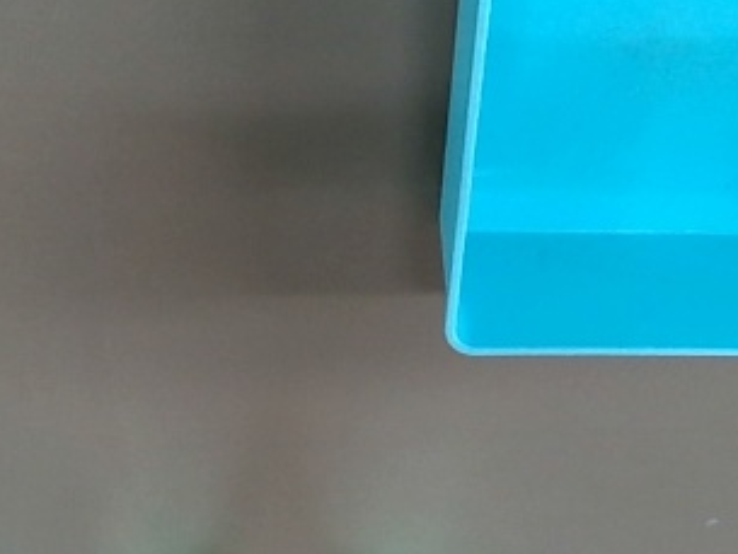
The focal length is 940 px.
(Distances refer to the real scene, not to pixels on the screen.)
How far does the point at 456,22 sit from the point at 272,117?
0.103m

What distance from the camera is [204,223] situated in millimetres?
511

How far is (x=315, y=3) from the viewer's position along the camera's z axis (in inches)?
17.79

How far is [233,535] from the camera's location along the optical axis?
0.639 metres

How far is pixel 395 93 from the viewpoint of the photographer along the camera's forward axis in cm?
47.9

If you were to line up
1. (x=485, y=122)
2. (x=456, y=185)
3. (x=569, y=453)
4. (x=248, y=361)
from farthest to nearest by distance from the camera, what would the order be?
(x=569, y=453) > (x=248, y=361) > (x=485, y=122) > (x=456, y=185)

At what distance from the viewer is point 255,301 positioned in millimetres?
540

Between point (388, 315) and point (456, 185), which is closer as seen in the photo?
point (456, 185)

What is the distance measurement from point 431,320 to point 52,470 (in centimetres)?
26.8

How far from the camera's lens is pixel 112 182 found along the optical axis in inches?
19.44

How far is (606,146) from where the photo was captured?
504mm

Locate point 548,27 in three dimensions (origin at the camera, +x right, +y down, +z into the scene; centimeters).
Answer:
(8.6, -12.2, 46.8)

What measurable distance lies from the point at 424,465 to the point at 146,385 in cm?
18.6

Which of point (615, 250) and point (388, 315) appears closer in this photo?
point (615, 250)

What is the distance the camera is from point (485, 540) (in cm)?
65.3

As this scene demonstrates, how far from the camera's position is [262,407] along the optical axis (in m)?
0.582

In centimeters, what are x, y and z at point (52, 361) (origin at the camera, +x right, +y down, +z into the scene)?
(-19.3, 5.2, 55.4)

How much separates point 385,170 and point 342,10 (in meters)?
0.089

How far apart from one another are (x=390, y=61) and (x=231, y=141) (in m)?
0.092

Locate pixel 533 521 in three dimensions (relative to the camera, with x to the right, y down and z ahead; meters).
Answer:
(0.108, 0.163, 0.646)

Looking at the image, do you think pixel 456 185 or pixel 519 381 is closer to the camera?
pixel 456 185

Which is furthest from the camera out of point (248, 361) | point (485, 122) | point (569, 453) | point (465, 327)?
point (569, 453)

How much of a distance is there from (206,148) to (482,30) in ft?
0.585
